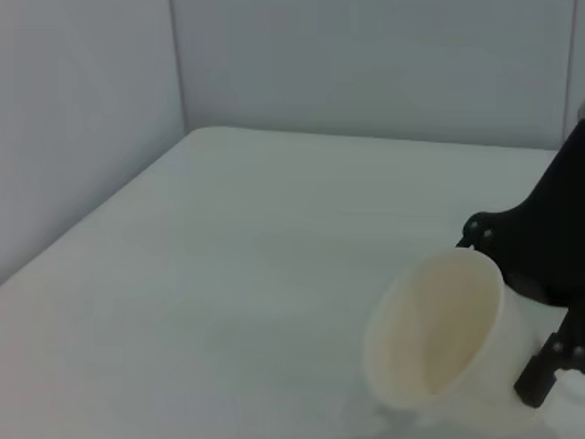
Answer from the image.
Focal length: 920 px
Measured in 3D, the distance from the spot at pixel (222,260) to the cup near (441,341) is 28 centimeters.
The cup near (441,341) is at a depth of 44 centimeters.
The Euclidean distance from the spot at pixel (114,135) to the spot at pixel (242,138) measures 15 centimeters.
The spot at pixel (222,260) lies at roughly 68 centimeters from the camera.
